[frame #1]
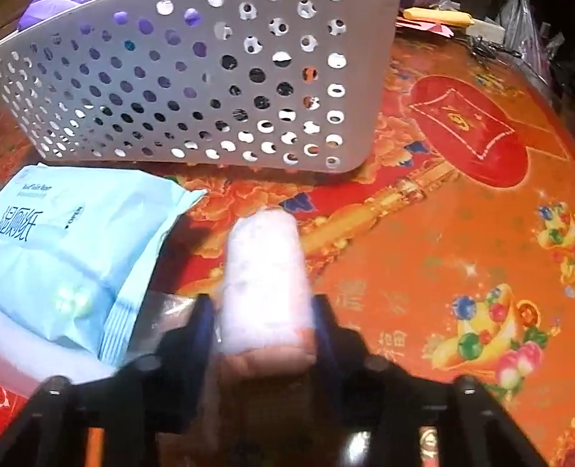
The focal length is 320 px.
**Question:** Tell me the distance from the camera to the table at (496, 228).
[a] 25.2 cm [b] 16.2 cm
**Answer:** b

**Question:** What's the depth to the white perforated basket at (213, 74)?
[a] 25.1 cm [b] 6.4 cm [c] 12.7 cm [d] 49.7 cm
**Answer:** c

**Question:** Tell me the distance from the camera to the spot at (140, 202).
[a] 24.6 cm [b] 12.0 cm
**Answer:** b

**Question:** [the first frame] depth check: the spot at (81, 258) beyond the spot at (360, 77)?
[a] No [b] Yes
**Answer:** a

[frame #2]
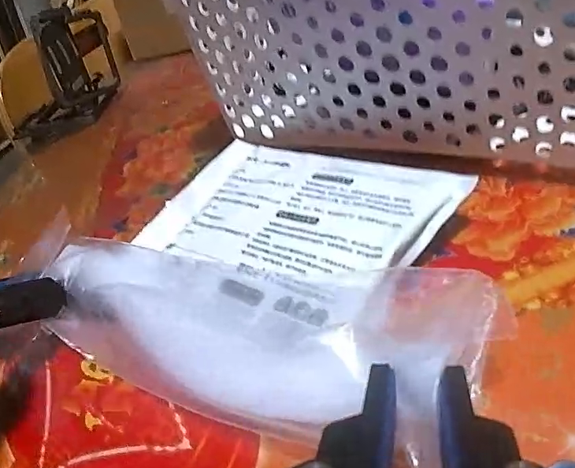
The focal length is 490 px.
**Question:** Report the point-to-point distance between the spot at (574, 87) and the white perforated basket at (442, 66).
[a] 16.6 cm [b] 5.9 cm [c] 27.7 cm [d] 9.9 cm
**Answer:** b

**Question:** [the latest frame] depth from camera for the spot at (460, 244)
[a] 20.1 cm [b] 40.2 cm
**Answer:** a

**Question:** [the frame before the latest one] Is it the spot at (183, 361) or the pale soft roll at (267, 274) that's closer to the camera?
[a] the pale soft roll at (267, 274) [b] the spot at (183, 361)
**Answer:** b

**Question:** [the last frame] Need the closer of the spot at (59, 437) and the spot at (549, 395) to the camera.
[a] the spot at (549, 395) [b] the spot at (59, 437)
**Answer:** a

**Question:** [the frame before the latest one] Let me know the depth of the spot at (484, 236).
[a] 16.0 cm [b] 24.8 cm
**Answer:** a

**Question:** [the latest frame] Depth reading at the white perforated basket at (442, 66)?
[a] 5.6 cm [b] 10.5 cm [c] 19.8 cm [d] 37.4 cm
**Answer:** c

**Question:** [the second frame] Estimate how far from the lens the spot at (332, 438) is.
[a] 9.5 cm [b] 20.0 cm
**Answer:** a

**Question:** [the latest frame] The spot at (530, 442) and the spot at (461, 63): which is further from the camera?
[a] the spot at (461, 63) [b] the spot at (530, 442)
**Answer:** a

